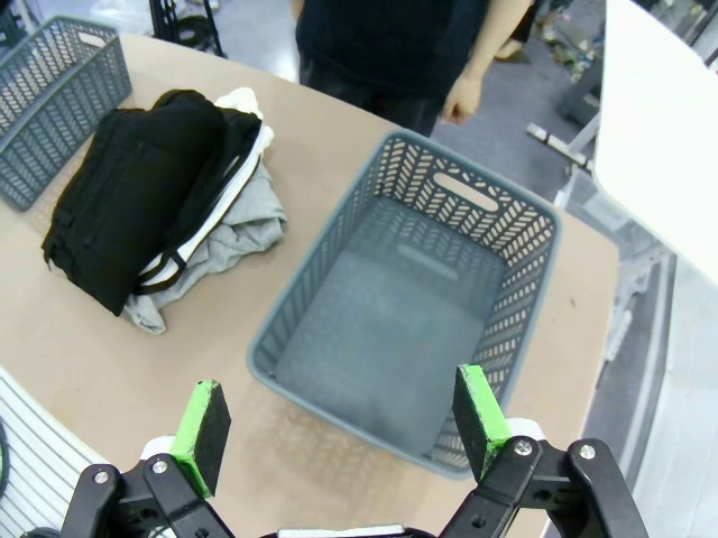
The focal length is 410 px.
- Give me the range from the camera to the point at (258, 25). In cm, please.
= 188.8
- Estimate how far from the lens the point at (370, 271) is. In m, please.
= 0.495
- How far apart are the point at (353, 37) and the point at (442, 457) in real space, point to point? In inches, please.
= 25.5
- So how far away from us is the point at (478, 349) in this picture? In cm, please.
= 47.0
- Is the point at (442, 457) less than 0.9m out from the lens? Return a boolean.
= True
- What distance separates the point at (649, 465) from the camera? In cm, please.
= 121.4
